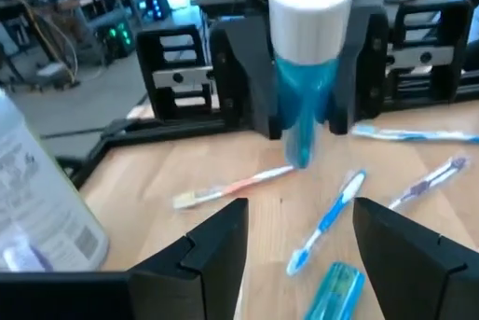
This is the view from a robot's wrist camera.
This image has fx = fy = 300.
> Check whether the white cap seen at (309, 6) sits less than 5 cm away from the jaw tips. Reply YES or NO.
NO
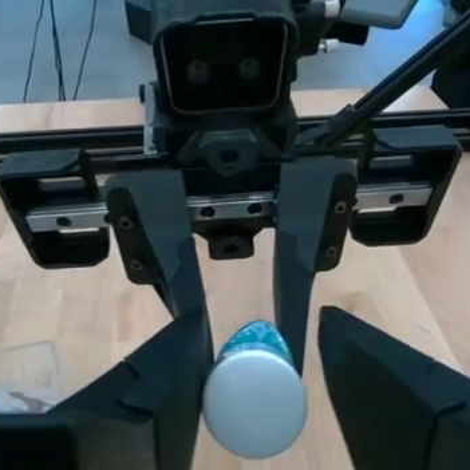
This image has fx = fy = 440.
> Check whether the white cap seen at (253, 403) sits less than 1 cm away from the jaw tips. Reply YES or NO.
NO
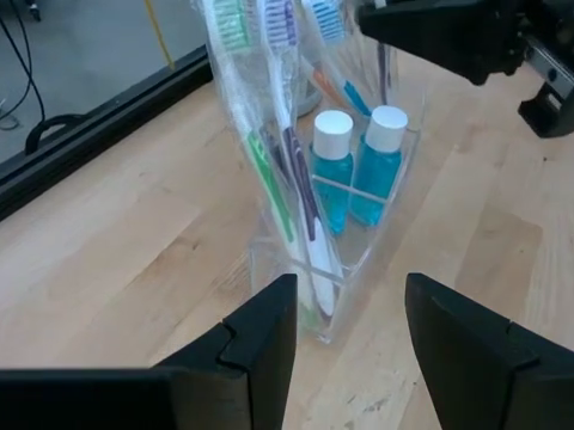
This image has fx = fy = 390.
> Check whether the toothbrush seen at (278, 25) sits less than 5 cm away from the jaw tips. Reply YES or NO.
NO
